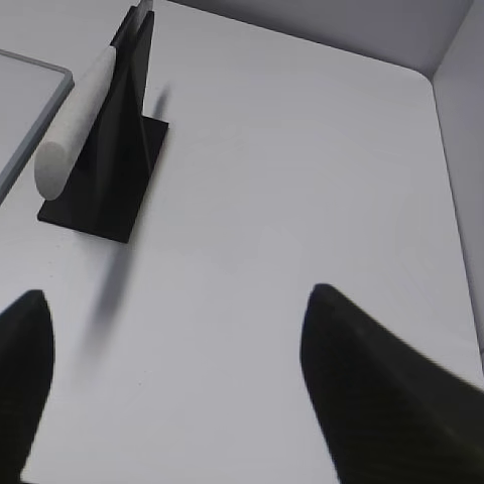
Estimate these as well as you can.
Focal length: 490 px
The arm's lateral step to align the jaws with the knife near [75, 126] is 57 millimetres left.
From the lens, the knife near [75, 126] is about 281 millimetres away.
